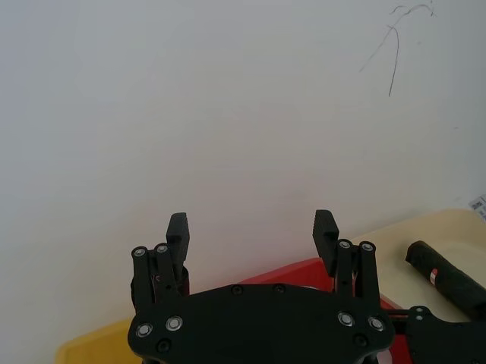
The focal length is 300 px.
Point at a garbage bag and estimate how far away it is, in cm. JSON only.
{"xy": [448, 277], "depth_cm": 46.4}
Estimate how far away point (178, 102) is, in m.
0.34
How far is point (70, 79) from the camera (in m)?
0.29
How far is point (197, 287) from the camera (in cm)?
42.1
